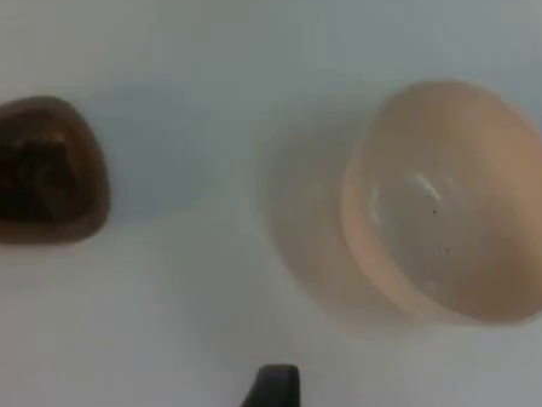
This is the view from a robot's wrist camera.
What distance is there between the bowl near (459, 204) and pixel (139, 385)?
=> 22.8 cm
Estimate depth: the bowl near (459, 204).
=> 46.7 cm
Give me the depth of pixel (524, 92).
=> 55.5 cm
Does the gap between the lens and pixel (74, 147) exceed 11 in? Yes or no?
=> yes
